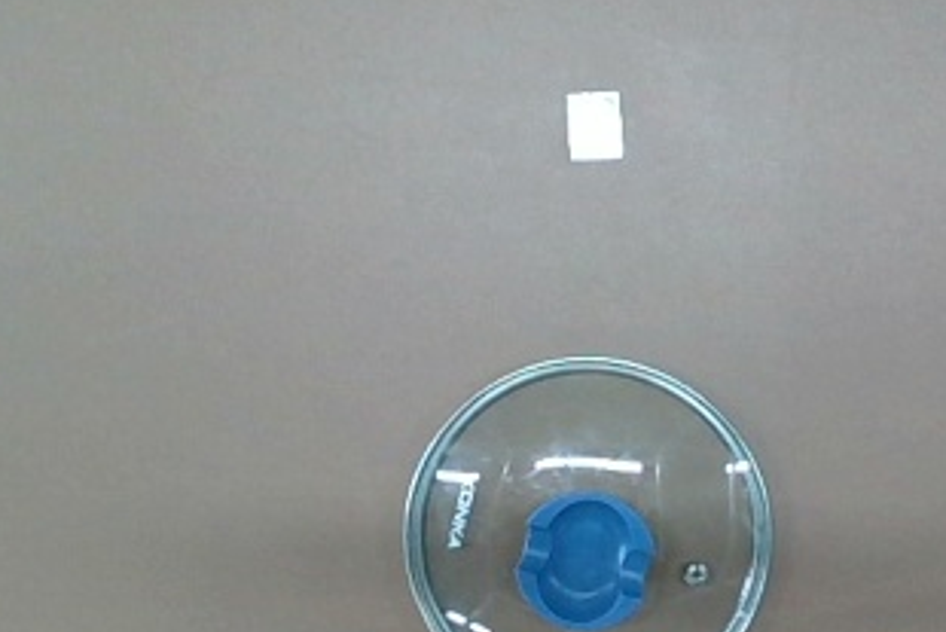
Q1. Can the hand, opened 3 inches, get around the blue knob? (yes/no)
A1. Yes.

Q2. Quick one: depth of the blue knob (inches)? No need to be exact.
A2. 21

